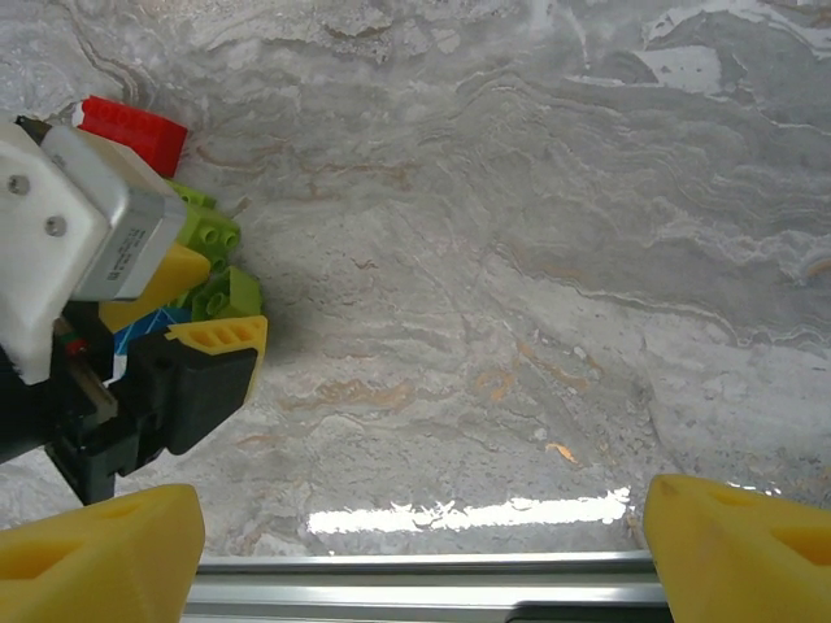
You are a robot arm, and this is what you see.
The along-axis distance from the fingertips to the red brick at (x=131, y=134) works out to 0.243 m.
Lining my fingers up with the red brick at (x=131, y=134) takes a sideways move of 0.168 m to the left.
